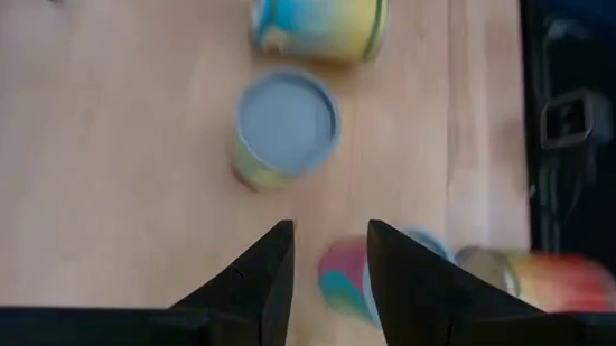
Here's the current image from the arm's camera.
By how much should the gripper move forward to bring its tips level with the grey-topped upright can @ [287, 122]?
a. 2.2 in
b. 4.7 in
b
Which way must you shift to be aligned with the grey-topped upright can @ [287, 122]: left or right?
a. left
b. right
a
